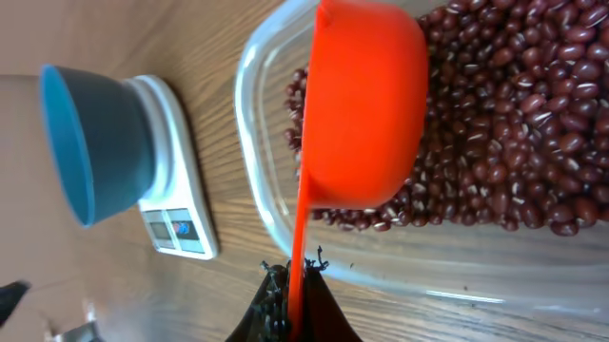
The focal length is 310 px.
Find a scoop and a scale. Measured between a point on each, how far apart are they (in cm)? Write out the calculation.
Scoop: at (366, 81), depth ≈ 8.9 cm
Scale: at (172, 202), depth ≈ 35.0 cm
Difference across the image ≈ 17.7 cm
Depth difference = 35.0 − 8.9 = 26.1 cm
Straight-line distance = √(difference across the image² + depth difference²) = √(17.7² + 26.1²) = 31.5 cm
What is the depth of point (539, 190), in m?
0.108
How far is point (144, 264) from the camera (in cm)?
53.0
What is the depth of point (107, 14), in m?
0.449
